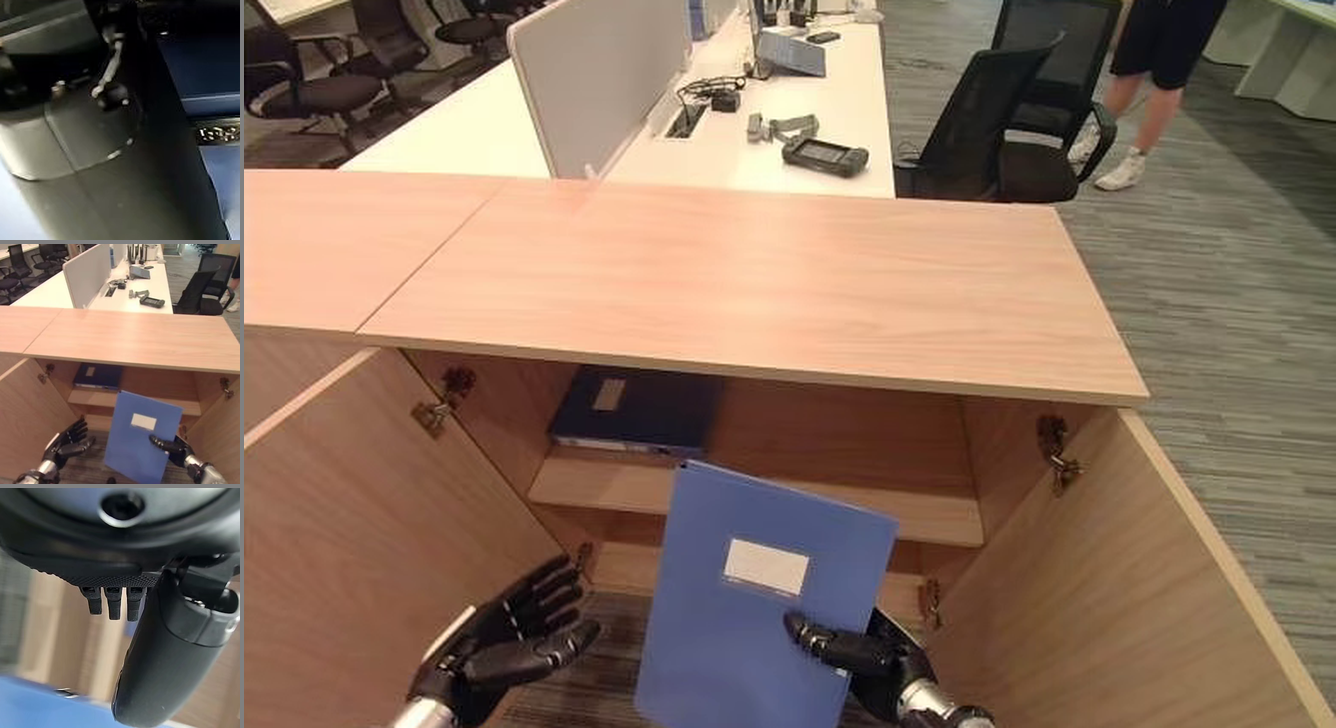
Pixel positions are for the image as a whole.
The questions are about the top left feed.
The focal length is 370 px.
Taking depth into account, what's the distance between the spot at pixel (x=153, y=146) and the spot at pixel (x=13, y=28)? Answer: 2.8 centimetres
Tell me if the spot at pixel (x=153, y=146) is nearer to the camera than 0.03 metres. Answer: no
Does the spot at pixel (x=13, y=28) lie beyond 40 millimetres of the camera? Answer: yes
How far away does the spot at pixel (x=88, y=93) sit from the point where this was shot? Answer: 5.7 centimetres
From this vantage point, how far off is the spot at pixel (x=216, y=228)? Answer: 7.8 centimetres
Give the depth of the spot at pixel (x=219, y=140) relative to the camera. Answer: 9.1 centimetres
